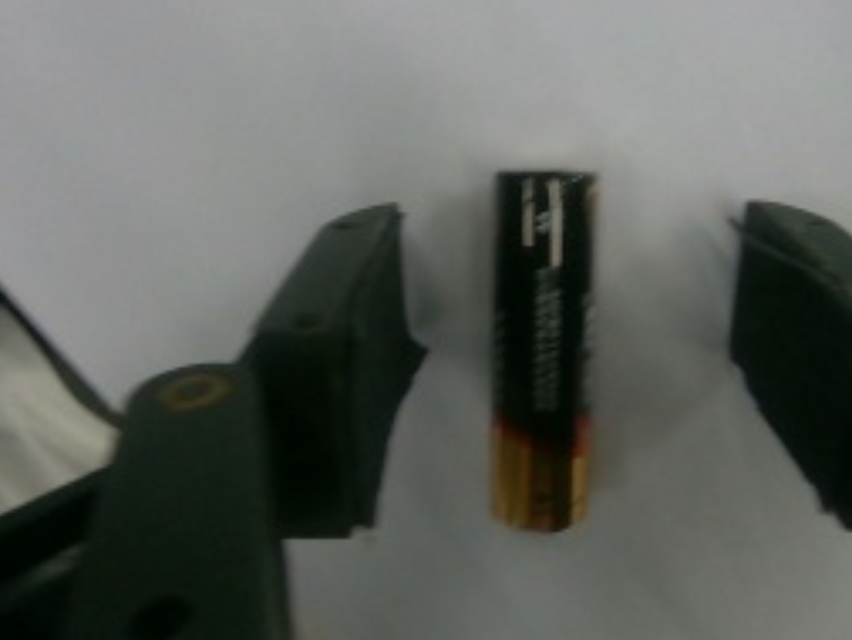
1. What's the minimum gripper opening that fits around the battery at (540, 348)? Answer in cm. Number only.
1.3
2. Along whichever side is longest, how long is the battery at (540, 348)? Answer in cm. Number only.
5.1
